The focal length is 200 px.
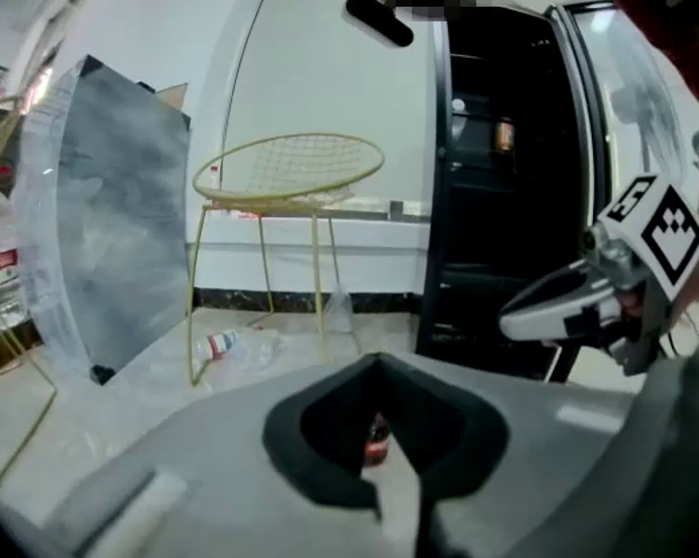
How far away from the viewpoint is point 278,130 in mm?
826

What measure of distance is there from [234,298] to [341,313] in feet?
1.618

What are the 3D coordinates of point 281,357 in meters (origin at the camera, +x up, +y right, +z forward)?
(-0.243, -0.211, 0.602)

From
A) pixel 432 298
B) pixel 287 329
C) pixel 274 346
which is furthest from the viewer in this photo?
pixel 287 329

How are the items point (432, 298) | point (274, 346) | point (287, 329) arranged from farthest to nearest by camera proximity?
1. point (287, 329)
2. point (274, 346)
3. point (432, 298)

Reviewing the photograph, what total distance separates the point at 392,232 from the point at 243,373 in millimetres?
705

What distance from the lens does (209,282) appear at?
2.713ft

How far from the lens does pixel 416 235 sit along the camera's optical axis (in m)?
0.794

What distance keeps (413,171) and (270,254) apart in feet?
2.637

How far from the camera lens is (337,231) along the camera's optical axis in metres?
0.777

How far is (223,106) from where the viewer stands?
0.699 meters

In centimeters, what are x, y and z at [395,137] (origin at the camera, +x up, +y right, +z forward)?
(71.6, 22.3, 85.7)

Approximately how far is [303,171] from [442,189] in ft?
2.514

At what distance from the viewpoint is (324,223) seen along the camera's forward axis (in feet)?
2.528

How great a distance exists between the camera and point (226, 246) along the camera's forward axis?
0.784 meters

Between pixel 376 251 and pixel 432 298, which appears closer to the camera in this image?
pixel 432 298

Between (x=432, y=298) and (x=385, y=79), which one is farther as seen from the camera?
(x=385, y=79)

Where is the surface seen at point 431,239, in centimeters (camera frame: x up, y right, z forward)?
(8.1, 17.1, 39.5)

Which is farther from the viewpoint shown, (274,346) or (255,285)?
(255,285)

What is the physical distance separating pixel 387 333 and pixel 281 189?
821 mm

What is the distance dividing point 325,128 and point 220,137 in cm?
52.1

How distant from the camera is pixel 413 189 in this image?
94.1 cm

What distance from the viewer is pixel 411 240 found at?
0.800 m
